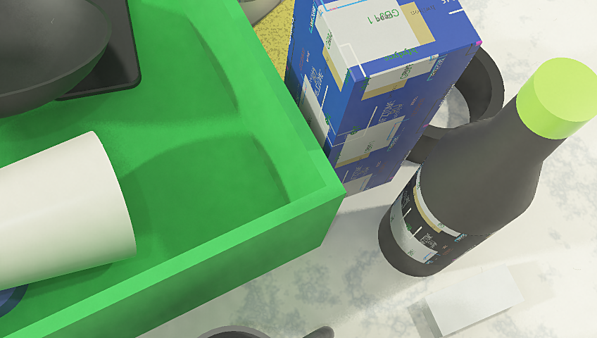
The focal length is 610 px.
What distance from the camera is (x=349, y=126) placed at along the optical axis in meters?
0.331

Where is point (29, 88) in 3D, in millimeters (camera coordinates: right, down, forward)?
(-164, -49, 369)

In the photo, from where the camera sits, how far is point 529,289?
17.91 inches

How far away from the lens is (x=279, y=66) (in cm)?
47.9

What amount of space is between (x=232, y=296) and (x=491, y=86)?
0.250 metres

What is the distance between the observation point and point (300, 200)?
0.337m

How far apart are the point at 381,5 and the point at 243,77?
142 millimetres

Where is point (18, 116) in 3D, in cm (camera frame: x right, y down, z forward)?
(-21.5, -4.0, 46.6)

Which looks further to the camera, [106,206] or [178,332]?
[178,332]

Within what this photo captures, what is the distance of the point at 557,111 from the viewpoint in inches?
9.59

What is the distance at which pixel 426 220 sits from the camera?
1.173 feet

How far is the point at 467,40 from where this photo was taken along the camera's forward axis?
0.295m

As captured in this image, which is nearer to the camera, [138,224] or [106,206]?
[106,206]

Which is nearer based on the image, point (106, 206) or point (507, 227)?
point (106, 206)

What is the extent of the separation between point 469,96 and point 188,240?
0.842ft

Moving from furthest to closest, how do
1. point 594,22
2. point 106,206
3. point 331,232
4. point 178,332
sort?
point 594,22 → point 331,232 → point 178,332 → point 106,206

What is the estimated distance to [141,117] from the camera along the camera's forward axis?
475 mm

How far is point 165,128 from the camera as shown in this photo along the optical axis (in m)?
0.473

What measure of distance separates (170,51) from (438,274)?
278mm

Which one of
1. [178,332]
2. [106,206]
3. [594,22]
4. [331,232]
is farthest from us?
[594,22]

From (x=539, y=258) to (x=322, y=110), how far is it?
0.763 feet

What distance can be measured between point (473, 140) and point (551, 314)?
0.215m

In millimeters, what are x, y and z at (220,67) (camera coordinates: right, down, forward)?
(-61, -79, 471)
